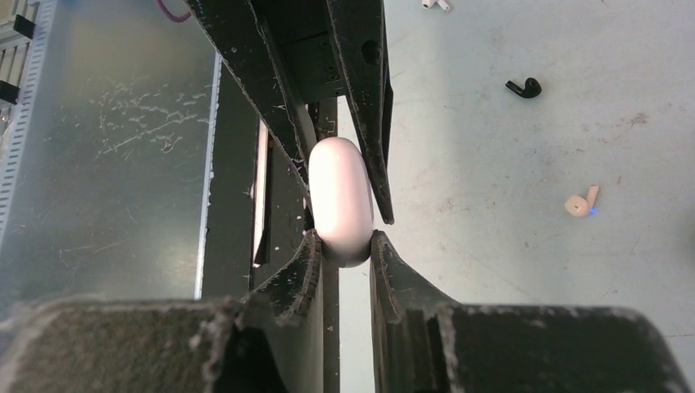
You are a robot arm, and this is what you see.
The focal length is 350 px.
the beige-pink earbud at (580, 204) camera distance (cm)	28.0
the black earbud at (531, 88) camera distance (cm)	31.4
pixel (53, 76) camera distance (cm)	54.6
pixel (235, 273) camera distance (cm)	36.6
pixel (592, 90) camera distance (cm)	30.7
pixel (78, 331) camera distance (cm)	3.3
